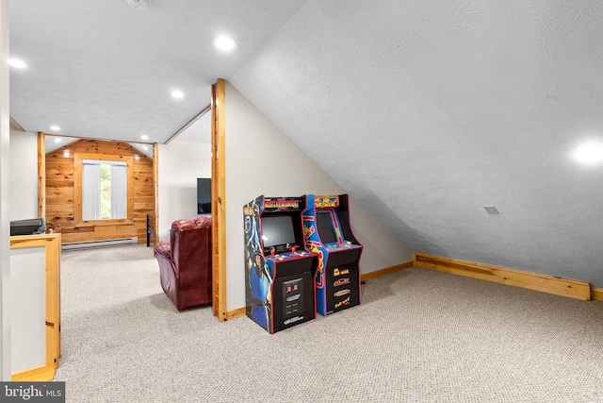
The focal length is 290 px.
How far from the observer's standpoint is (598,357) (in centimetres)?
205

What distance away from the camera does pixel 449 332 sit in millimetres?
2459

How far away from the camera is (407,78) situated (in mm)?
1954

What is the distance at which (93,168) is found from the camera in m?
6.93

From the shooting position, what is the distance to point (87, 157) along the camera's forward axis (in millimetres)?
6773

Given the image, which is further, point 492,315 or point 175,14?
point 492,315

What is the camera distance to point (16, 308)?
1910 millimetres

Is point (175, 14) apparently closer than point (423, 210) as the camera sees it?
Yes

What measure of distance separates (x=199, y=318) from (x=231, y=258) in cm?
66

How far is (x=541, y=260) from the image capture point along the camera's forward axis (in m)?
3.18

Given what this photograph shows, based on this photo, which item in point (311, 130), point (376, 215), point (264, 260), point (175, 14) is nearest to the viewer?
point (175, 14)

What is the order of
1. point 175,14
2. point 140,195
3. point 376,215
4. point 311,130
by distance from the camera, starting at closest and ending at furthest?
point 175,14
point 311,130
point 376,215
point 140,195

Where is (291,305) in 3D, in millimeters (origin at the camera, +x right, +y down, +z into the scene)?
(-89, 928, 2582)

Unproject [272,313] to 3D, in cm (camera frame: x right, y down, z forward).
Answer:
(-25, 96, 247)

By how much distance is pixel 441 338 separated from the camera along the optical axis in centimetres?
236

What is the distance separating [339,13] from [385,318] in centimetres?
254

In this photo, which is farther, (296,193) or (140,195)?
(140,195)

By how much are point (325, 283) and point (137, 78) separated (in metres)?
2.75

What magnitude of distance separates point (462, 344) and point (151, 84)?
3733mm

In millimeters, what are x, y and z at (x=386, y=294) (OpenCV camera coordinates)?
(1010, 1105, 3416)

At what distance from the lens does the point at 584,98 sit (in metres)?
1.56

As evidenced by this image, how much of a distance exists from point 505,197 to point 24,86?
4.89 metres

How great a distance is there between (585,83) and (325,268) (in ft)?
7.24
